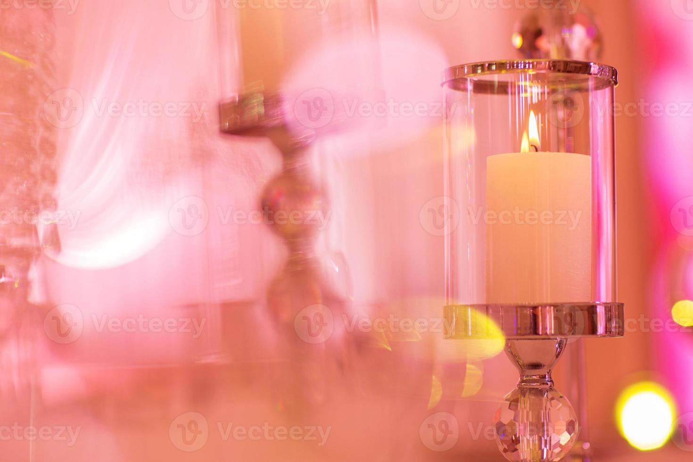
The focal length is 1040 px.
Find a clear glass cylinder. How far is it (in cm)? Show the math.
Pixel: (529, 184)
Opposite edges: (529, 60), (529, 302)
Apparent size = 302 - 60 = 242 px
Real size ~ 17.1 cm
Depth = focal length * real size / apparent size = 1040 * 17.1 / 242 = 73.5 cm
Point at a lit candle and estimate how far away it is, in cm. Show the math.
Pixel: (538, 224)
Opposite edges: (532, 112), (539, 302)
Apparent size = sqrt((539 - 532)**2 + (302 - 112)**2) = 190 px
Real size ~ 12.5 cm
Depth = focal length * real size / apparent size = 1040 * 12.5 / 190 = 68.4 cm
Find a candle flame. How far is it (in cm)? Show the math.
Pixel: (532, 136)
Opposite edges: (528, 152), (533, 111)
Apparent size = sqrt((533 - 528)**2 + (152 - 111)**2) = 41 px
Real size ~ 2.8 cm
Depth = focal length * real size / apparent size = 1040 * 2.8 / 41 = 71.0 cm
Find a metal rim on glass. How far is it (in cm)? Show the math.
Pixel: (533, 321)
Opposite edges: (443, 323), (622, 319)
Apparent size = sqrt((622 - 443)**2 + (323 - 319)**2) = 179 px
Real size ~ 11.5 cm
Depth = focal length * real size / apparent size = 1040 * 11.5 / 179 = 66.8 cm
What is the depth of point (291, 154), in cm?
81.1
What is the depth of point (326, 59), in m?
0.81
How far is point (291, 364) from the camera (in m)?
0.80
